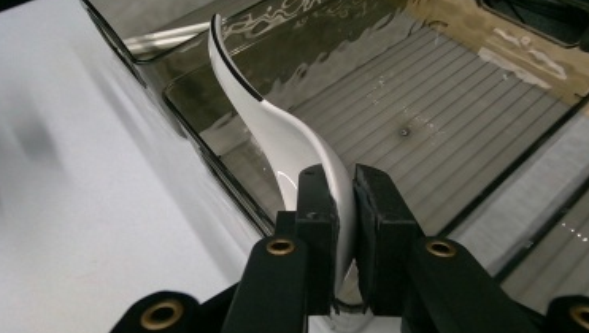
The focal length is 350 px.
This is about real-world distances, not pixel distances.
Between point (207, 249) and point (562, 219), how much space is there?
0.720 feet

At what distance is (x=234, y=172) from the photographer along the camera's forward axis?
0.248 metres

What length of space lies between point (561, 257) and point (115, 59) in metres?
0.386

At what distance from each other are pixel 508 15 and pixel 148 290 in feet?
1.063

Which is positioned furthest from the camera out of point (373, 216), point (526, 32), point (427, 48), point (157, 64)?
point (427, 48)

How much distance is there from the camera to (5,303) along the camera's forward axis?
0.698 feet

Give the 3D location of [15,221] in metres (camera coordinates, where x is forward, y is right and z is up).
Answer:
(0.245, -0.194, -0.038)

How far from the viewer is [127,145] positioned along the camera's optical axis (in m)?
0.272

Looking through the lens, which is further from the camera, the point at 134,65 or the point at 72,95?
the point at 72,95

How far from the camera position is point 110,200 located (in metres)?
0.246

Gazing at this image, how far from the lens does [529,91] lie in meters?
0.260

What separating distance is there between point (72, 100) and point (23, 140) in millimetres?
49

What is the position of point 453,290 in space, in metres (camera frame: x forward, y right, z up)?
(0.056, 0.026, -0.021)

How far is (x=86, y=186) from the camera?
0.836ft

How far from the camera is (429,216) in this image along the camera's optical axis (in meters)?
0.213

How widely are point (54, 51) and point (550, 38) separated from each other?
0.441 metres

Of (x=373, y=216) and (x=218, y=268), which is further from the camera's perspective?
(x=218, y=268)

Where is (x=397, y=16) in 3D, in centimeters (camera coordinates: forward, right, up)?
(31.0, 9.4, 13.7)

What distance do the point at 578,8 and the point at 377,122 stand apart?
0.501 ft

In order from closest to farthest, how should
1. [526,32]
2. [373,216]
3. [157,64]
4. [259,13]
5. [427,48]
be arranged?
1. [373,216]
2. [157,64]
3. [259,13]
4. [526,32]
5. [427,48]

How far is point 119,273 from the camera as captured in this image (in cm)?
21.5

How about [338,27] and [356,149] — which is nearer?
[356,149]

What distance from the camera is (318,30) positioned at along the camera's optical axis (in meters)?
0.267
